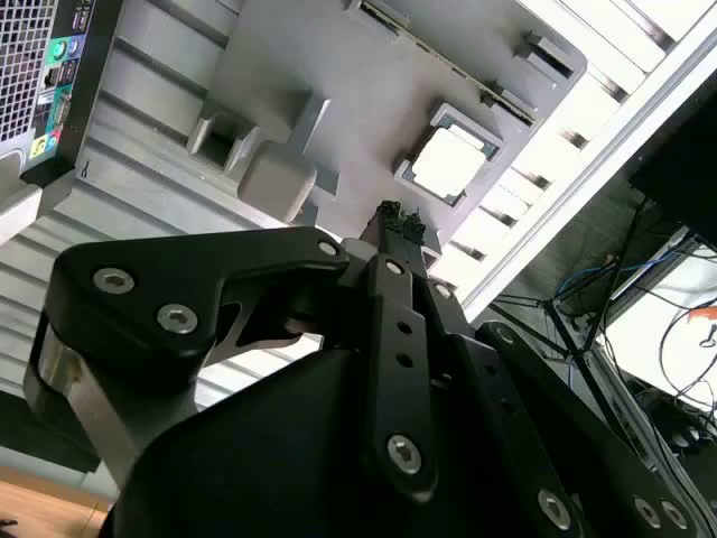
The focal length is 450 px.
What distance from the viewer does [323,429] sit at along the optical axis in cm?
7.0

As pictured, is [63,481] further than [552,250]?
No

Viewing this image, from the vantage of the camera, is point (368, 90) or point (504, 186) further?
point (504, 186)

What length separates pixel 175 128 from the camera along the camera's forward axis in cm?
33.4

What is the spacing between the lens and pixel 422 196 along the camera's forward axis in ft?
1.160

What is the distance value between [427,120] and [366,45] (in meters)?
0.066

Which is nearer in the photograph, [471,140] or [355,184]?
[471,140]

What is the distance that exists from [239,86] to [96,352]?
280mm

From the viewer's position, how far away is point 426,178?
0.331 metres

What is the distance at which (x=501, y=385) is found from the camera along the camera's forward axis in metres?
0.090

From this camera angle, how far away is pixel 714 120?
3.512 ft

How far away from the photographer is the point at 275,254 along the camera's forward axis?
103 millimetres

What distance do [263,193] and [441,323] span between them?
12.2 centimetres

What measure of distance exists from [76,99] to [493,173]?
305 millimetres

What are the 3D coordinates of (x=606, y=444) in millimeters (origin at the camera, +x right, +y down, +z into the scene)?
(53, 37, 92)

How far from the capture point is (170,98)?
0.323m

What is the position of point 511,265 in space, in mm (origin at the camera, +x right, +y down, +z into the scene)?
(137, -2, 394)

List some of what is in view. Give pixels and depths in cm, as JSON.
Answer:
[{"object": "cpu", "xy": [448, 164], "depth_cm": 32.3}]
